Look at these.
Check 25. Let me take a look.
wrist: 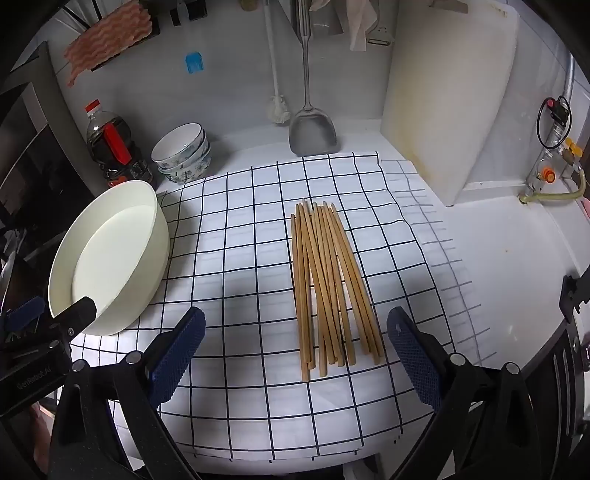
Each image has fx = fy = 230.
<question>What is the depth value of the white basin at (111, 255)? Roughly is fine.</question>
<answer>around 0.31 metres</answer>
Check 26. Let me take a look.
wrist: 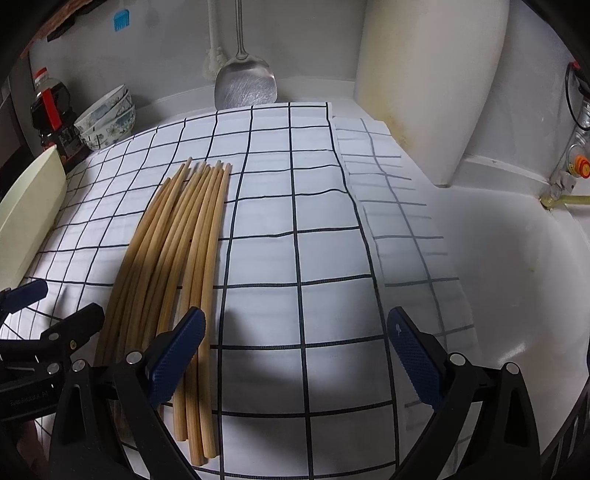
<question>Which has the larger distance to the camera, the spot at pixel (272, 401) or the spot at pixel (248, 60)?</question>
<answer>the spot at pixel (248, 60)</answer>
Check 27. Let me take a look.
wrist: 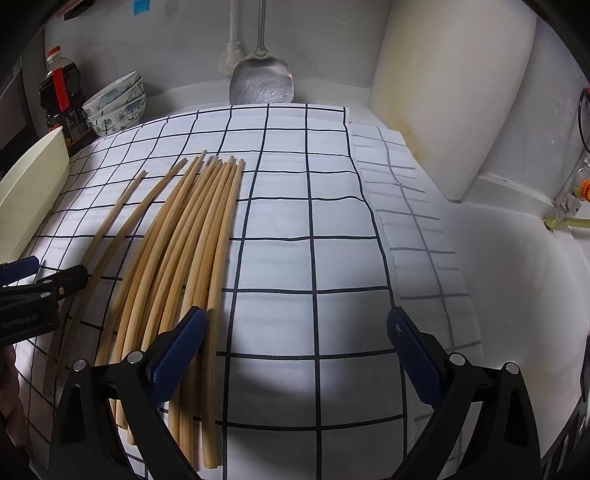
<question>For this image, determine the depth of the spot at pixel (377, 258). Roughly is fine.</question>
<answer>around 0.14 metres</answer>
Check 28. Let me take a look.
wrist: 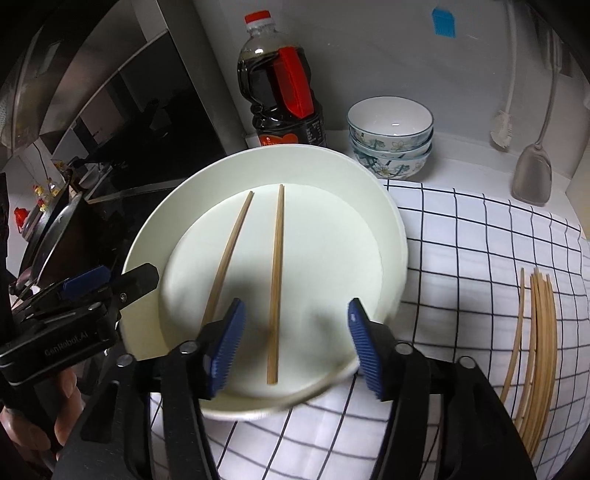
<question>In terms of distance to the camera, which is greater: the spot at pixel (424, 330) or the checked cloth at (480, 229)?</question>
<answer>the checked cloth at (480, 229)</answer>
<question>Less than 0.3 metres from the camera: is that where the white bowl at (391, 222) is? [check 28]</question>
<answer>yes</answer>
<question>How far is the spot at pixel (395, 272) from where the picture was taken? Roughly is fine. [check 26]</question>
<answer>around 0.14 metres</answer>
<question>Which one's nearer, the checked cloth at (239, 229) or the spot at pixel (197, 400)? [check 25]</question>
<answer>the spot at pixel (197, 400)</answer>
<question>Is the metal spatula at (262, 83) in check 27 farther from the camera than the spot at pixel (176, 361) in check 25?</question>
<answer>yes</answer>
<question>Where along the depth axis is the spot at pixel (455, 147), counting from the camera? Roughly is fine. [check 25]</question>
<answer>around 0.27 metres</answer>
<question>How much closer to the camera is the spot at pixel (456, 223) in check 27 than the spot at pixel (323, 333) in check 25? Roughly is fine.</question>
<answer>0.07 metres</answer>
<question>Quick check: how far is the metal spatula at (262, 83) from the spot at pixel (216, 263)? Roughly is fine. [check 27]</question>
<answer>around 0.26 metres</answer>
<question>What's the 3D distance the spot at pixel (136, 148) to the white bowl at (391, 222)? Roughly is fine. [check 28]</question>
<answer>around 0.50 metres</answer>
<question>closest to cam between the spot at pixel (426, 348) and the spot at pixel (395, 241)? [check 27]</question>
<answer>the spot at pixel (426, 348)</answer>
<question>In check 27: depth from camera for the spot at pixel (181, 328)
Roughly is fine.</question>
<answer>around 0.09 metres</answer>
